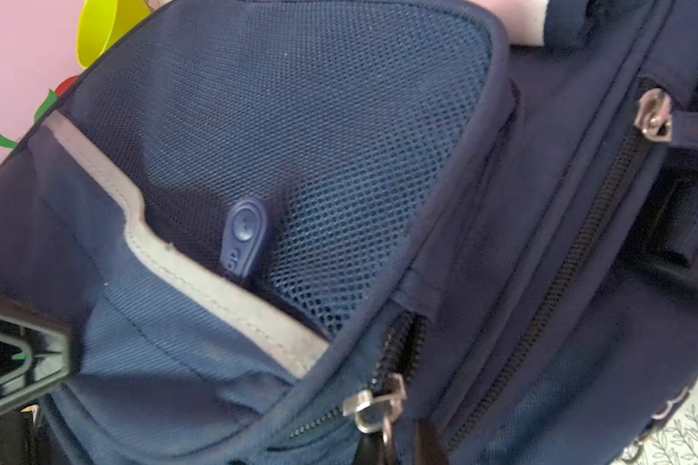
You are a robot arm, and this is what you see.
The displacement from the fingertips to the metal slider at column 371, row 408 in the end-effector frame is 0.5cm to the left, 2.0cm up and 0.6cm back.
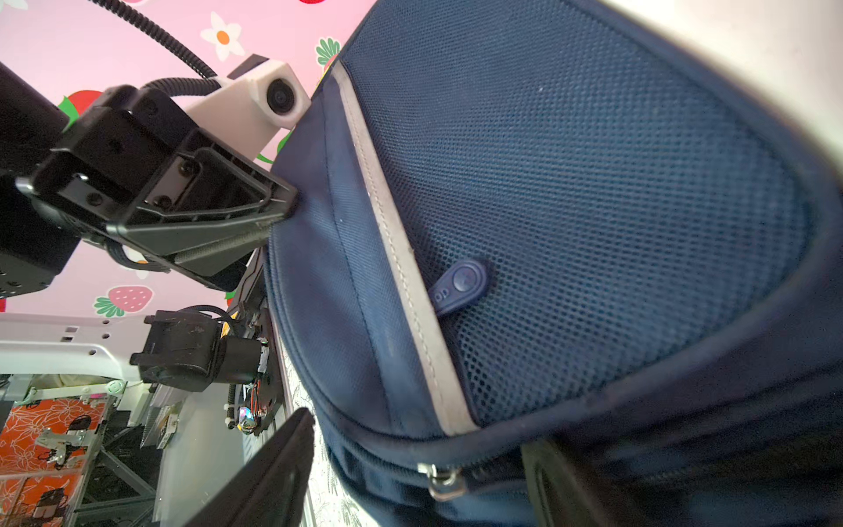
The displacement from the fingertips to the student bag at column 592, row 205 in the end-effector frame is 4.7cm to the right, 6.4cm up and 1.2cm forward.
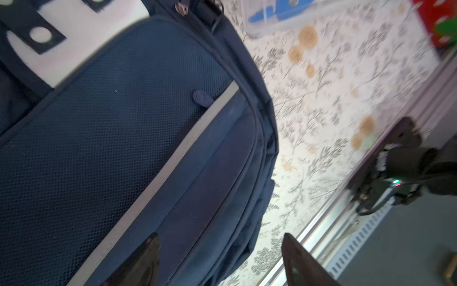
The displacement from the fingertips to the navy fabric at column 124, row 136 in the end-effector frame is 8.0cm to the left, 3.8cm up and 6.3cm forward.
